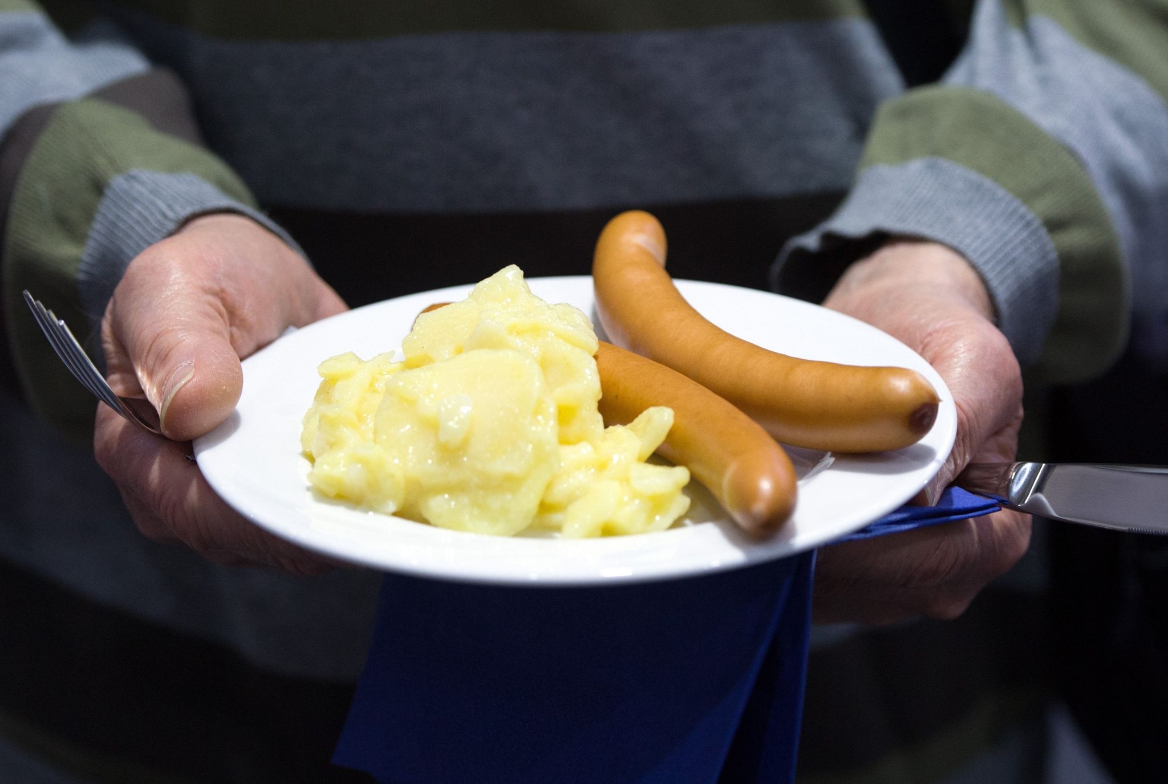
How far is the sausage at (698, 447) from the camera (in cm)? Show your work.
Edges: (595, 356), (793, 510)
True size ≈ 7.1 cm
Apparent size = √((793 − 595)² + (510 − 356)²) = 251 px
Focal length ≈ 2120 px
Depth = focal length × true size ÷ apparent size = 2120 × 7.1 ÷ 251 = 60.0 cm
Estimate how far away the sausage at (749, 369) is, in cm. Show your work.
Edges: (596, 247), (920, 440)
True size ≈ 11.1 cm
Apparent size = √((920 − 596)² + (440 − 247)²) = 377 px
Depth = focal length × true size ÷ apparent size = 2120 × 11.1 ÷ 377 = 62.4 cm
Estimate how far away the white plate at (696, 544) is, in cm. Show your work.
Edges: (194, 445), (955, 425)
True size ≈ 21.0 cm
Apparent size = √((955 − 194)² + (445 − 425)²) = 761 px
Depth = focal length × true size ÷ apparent size = 2120 × 21.0 ÷ 761 = 58.5 cm
